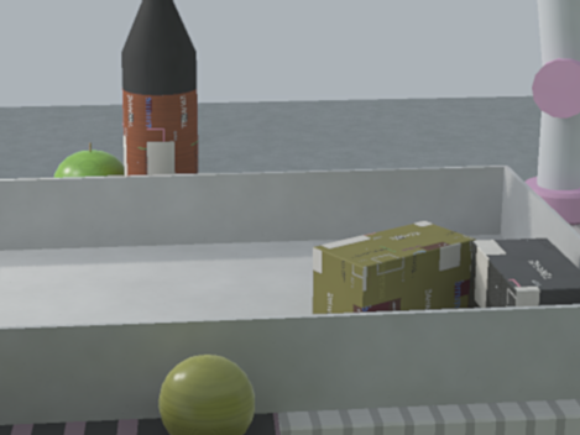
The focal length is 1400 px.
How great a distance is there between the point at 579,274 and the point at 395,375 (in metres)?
0.181

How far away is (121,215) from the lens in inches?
54.43

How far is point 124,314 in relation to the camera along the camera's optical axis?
1213 millimetres

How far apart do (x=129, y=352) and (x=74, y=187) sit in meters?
0.399

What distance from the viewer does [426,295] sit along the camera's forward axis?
117.7 centimetres

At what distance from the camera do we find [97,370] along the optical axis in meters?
1.003

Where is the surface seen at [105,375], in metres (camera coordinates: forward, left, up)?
(1.005, 0.133, -0.114)

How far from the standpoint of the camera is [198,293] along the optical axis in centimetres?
126.4

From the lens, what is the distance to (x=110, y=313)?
1215 millimetres

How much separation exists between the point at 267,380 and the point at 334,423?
0.058m

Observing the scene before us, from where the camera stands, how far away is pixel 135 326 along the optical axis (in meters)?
0.997

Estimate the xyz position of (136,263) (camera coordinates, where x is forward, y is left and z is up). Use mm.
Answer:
(1342, 148, -45)

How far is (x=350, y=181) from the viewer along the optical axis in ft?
4.597

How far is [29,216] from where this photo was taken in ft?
4.499

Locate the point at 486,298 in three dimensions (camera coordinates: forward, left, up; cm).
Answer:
(114.9, -16.2, -6.7)
